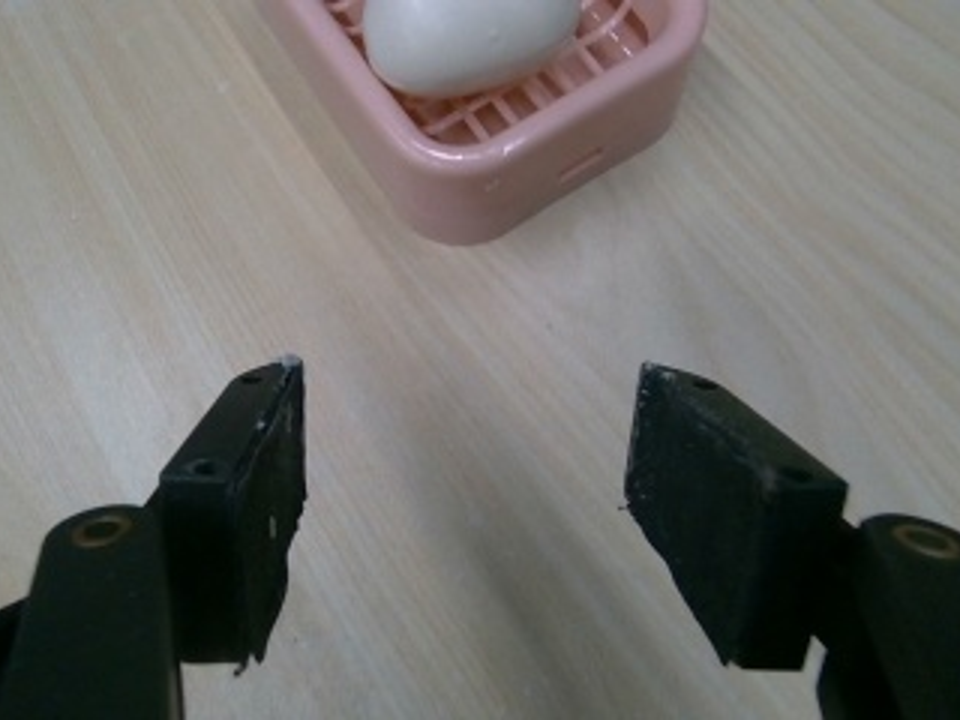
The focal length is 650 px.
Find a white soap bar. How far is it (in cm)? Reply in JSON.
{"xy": [451, 49], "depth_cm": 14.4}
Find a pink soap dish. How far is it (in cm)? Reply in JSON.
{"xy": [472, 157], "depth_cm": 14.5}
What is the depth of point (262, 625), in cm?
7.6
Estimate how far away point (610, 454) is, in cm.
15.8
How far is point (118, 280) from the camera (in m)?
0.18
